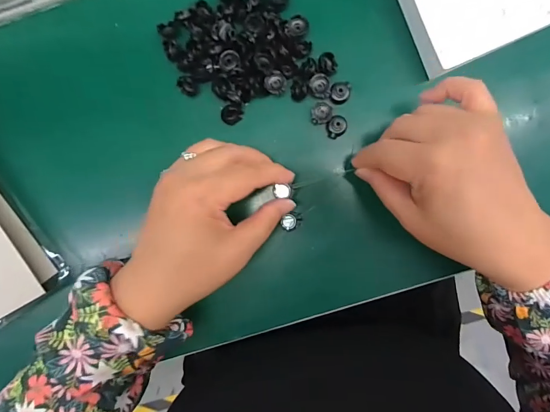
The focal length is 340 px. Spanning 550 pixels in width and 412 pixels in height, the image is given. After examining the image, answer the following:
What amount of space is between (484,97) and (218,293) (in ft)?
0.79

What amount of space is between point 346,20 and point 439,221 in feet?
0.58

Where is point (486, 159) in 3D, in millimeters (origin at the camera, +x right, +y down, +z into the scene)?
(116, -25, 184)

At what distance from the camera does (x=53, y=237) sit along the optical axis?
0.975 ft

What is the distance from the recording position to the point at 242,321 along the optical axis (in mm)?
296

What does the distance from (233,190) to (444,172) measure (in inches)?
4.70

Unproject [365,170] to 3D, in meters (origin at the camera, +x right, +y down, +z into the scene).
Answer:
(0.064, -0.024, 0.239)

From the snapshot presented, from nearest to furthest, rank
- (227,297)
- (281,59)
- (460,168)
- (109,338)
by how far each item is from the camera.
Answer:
(460,168) < (109,338) < (281,59) < (227,297)

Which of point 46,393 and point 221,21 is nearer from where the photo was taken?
point 46,393

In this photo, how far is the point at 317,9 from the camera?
0.28 m

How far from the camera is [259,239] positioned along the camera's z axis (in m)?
0.23

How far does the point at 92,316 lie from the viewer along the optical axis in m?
0.21

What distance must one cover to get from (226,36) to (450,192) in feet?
0.65

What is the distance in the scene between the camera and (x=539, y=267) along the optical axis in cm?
19.2

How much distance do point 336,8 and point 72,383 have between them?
32.4 centimetres

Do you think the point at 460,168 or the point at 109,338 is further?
the point at 109,338

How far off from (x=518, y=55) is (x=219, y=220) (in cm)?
25.6

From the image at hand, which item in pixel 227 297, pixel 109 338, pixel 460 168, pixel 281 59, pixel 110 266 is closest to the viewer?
pixel 460 168

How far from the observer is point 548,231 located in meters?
0.20

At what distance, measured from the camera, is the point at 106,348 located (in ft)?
0.69

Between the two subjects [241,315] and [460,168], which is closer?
[460,168]

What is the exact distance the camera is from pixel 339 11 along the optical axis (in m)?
0.28

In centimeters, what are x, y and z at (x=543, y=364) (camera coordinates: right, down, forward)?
(20.2, 12.0, 24.5)
